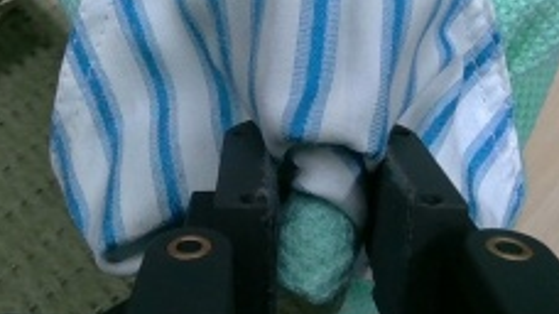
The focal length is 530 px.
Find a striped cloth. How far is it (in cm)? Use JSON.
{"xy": [285, 11], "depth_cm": 8.4}
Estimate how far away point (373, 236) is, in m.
0.091
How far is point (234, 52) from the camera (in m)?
0.097
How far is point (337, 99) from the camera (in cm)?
8.4
